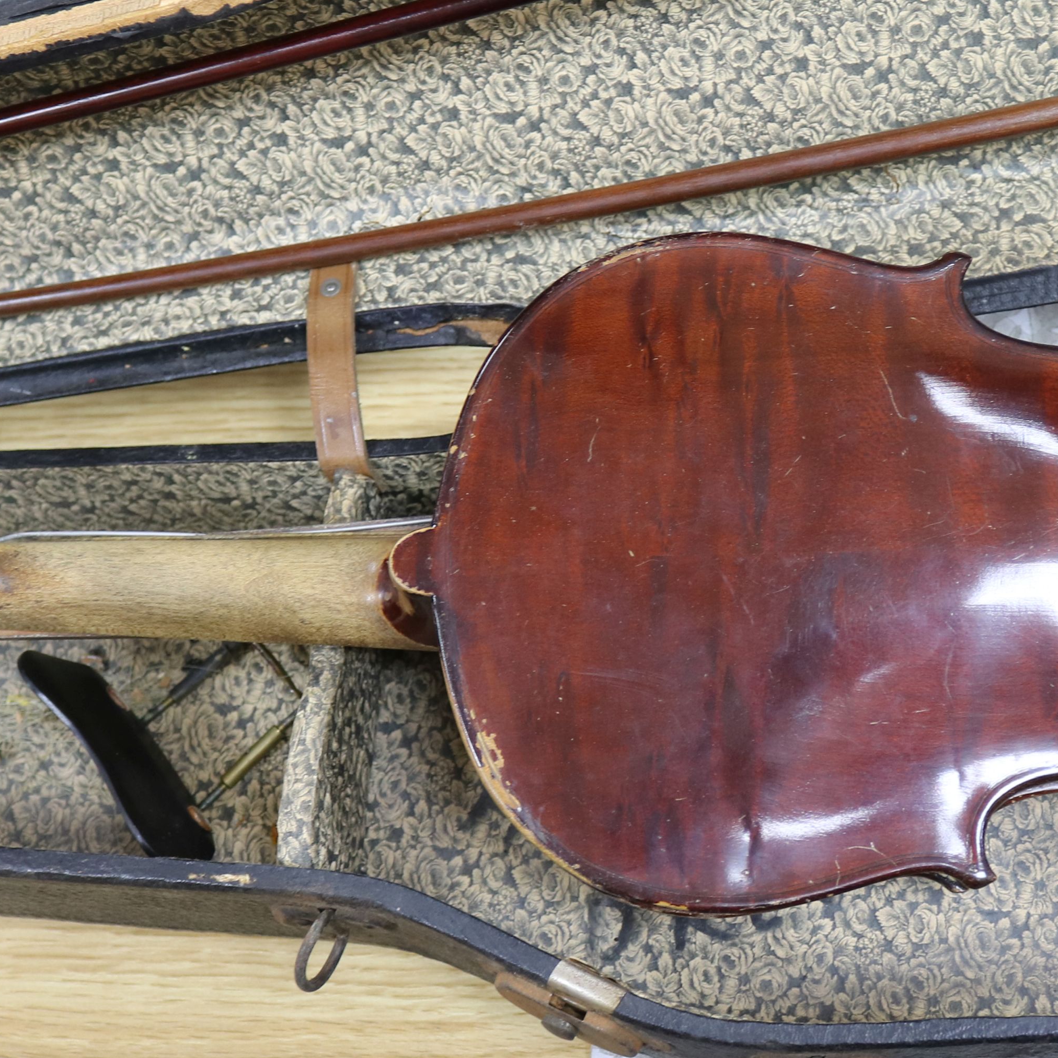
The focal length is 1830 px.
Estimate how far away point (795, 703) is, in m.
0.44
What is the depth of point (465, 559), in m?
0.45
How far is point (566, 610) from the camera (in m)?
0.45
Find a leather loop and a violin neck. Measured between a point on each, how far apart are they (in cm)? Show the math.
Leather loop: at (334, 374), depth ≈ 50.7 cm
Violin neck: at (173, 589), depth ≈ 46.8 cm
Gap across the image ≈ 6.3 cm
Depth gap = 50.7 - 46.8 = 3.9 cm
Straight-line distance = √(gap across the image² + depth gap²) = √(6.3² + 3.9²) = 7.4 cm
